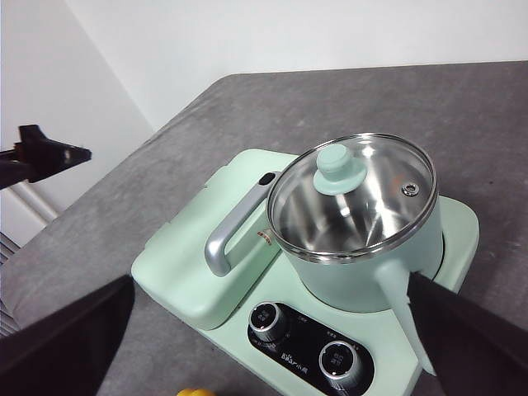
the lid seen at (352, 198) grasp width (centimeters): 10.2
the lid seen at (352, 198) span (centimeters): 15.2
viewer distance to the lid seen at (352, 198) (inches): 12.8
